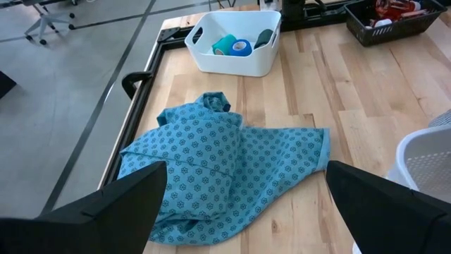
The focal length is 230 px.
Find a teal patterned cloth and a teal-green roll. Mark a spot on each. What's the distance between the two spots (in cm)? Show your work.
Teal patterned cloth: at (225, 169), depth ≈ 33.1 cm
Teal-green roll: at (225, 46), depth ≈ 51.5 cm
Difference across the image ≈ 24.6 cm
Depth difference = 51.5 - 33.1 = 18.4 cm
Distance = √(difference across the image² + depth difference²) = √(24.6² + 18.4²) = 30.7 cm
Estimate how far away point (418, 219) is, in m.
0.061
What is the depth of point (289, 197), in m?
0.332
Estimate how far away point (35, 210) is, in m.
1.400
